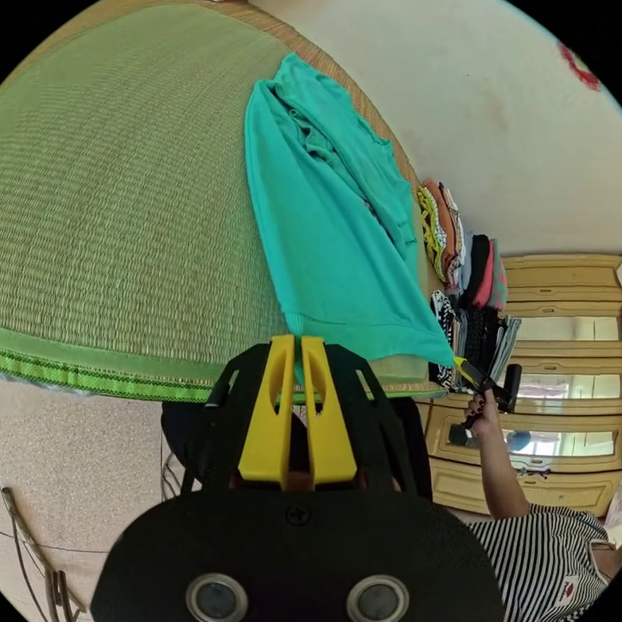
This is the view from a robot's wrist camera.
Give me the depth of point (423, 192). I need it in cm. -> 106.6 cm.
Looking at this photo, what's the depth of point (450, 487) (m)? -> 1.313 m.
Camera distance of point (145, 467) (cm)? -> 59.0 cm.
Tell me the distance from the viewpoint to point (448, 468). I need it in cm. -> 138.3 cm.
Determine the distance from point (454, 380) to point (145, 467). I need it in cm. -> 160.1 cm.
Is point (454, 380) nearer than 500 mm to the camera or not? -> No.
